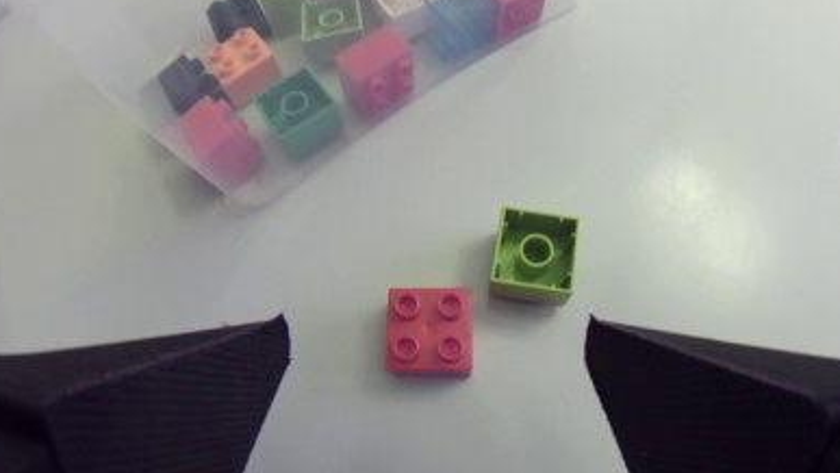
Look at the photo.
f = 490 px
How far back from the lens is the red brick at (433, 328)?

About 177 mm.

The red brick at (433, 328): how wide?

About 32 mm.

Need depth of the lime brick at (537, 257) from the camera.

About 194 mm.

